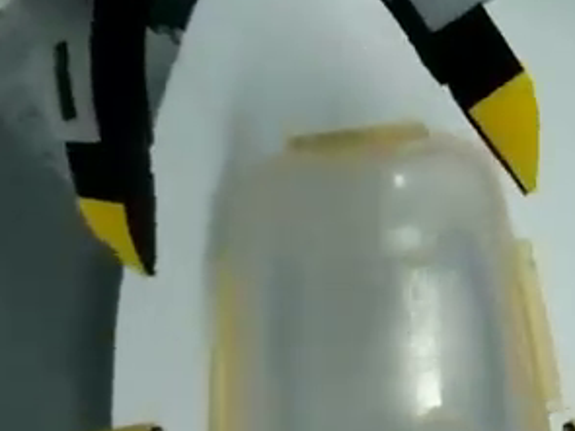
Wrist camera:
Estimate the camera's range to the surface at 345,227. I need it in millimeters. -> 237
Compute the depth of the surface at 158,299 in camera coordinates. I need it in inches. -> 9.9
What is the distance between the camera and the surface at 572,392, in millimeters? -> 152
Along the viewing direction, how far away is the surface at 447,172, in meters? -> 0.234
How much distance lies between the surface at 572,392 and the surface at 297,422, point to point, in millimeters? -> 140
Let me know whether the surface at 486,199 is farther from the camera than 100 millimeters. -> yes
